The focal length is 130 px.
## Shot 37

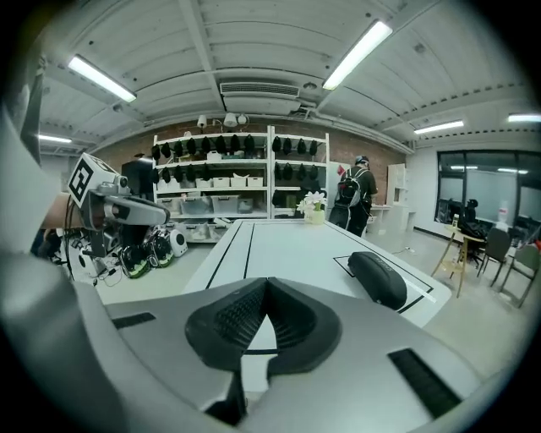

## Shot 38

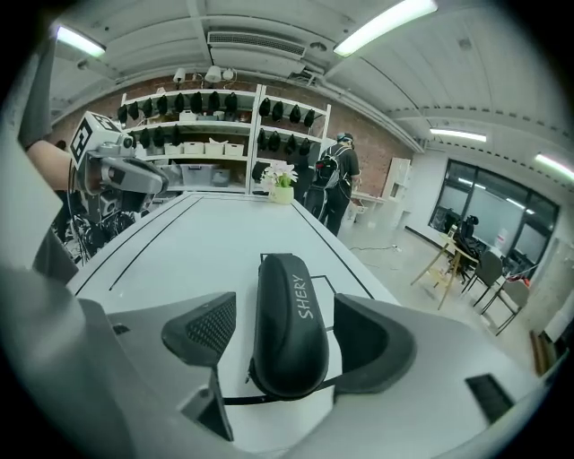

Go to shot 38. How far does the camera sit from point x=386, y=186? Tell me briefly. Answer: Point x=386, y=186 has a depth from the camera of 3.26 meters.
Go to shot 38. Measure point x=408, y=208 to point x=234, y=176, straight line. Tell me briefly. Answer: A string stretched from point x=408, y=208 to point x=234, y=176 would measure 4.73 meters.
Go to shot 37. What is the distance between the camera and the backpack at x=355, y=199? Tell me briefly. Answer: From the lens, the backpack at x=355, y=199 is about 1.43 meters away.
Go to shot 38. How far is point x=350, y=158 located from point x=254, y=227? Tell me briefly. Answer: The distance of point x=350, y=158 from point x=254, y=227 is about 1.49 meters.
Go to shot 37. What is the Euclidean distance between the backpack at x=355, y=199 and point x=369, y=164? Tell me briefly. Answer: The distance separating the backpack at x=355, y=199 and point x=369, y=164 is roughly 2.46 meters.
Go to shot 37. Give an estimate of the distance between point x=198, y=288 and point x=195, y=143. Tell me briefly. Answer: Measured in 3D, the distance from point x=198, y=288 to point x=195, y=143 is 2.30 meters.
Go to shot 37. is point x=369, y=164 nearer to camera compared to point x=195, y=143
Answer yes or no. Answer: No.
